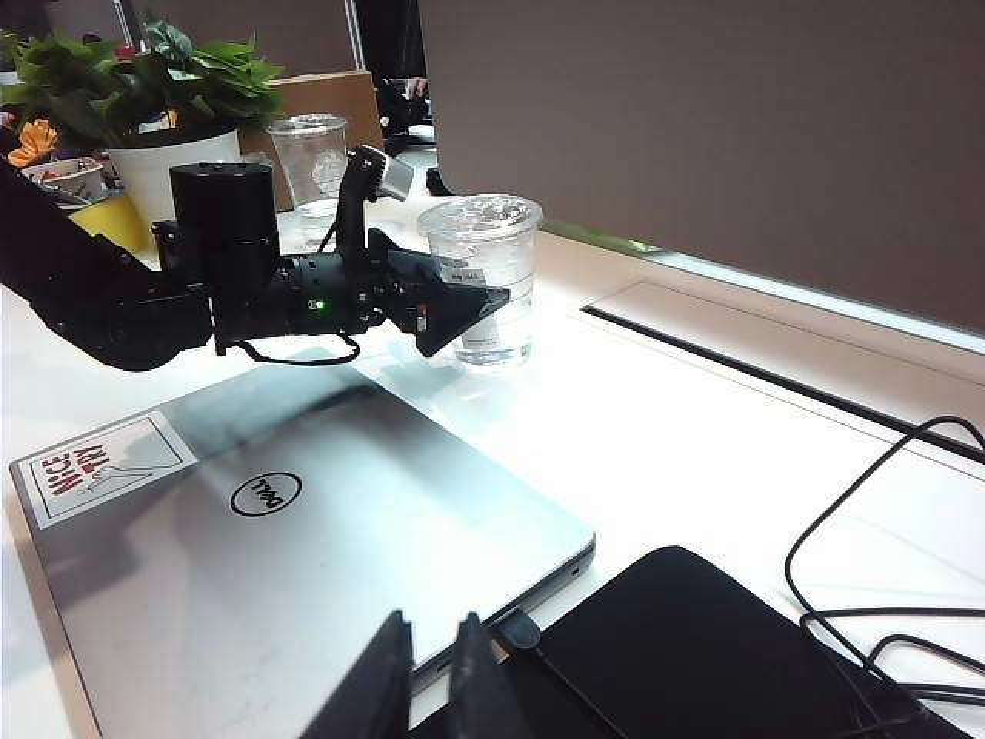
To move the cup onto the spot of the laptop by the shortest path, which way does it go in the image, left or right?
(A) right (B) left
(B)
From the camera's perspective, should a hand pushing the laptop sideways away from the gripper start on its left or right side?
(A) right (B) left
(A)
